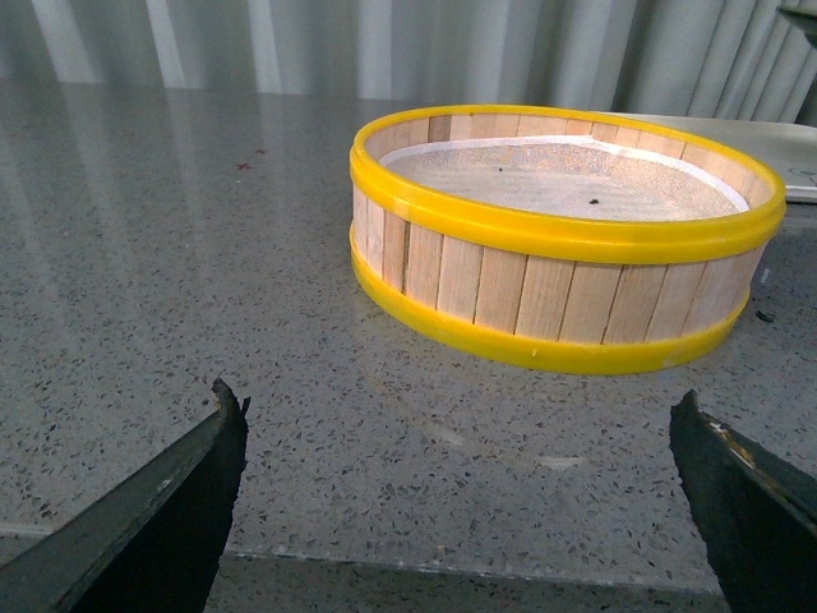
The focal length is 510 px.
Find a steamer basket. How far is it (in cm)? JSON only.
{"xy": [562, 230], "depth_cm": 18.6}
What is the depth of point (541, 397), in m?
0.205
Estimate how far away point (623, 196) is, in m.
0.329
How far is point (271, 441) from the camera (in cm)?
17.9
